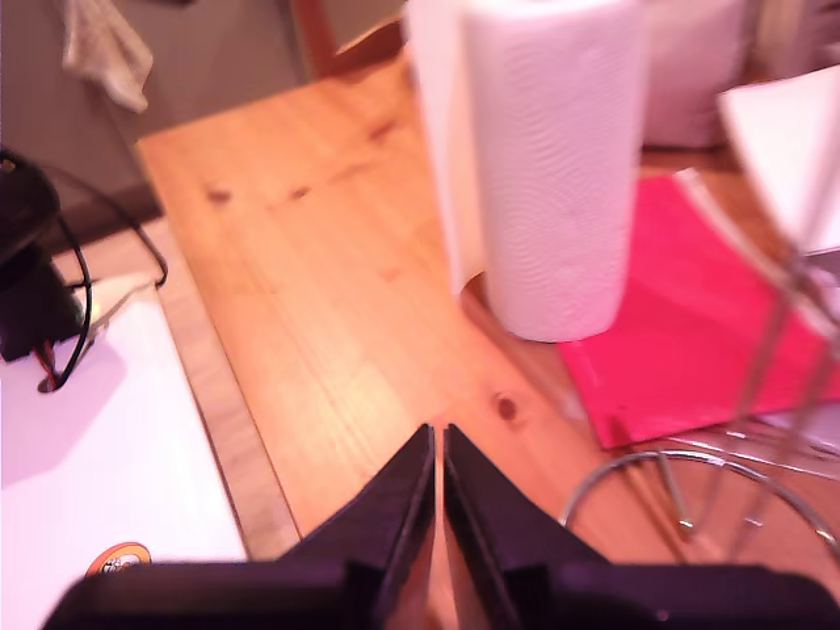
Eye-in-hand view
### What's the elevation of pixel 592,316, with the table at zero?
Its height is 2.0 centimeters.

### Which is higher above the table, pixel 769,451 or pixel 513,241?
Pixel 513,241 is higher.

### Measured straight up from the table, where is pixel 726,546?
It's 0.0 centimeters up.

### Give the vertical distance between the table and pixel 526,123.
It's 15.8 centimeters up.

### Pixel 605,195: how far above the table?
Its height is 10.9 centimeters.

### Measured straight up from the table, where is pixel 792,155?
It's 6.3 centimeters up.

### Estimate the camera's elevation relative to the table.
It's 29.8 centimeters up.

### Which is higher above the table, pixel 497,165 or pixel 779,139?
Pixel 497,165 is higher.

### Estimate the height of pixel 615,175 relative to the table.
Its height is 12.0 centimeters.

